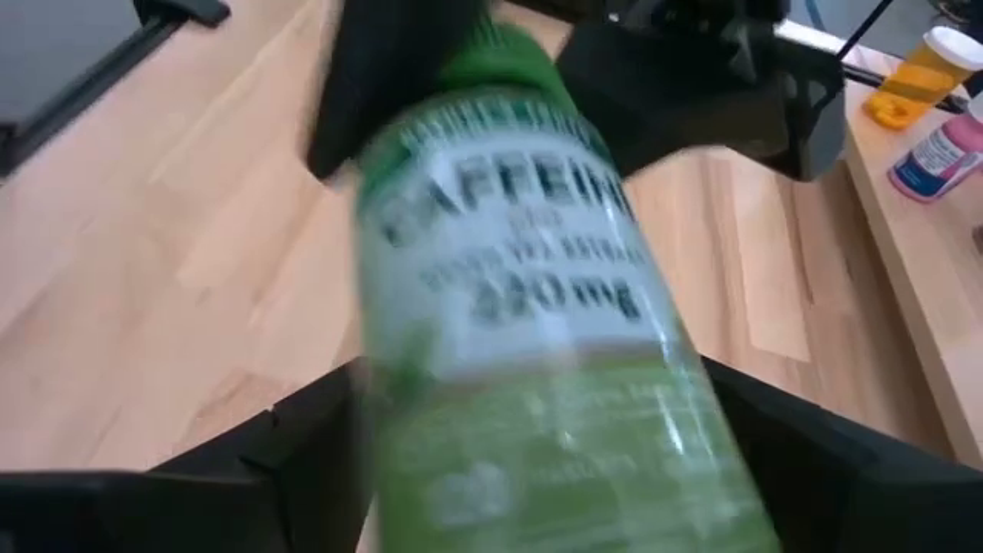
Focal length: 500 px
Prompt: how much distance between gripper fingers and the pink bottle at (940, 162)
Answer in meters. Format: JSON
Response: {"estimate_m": 0.380}

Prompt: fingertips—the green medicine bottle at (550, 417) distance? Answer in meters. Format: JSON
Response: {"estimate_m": 0.058}

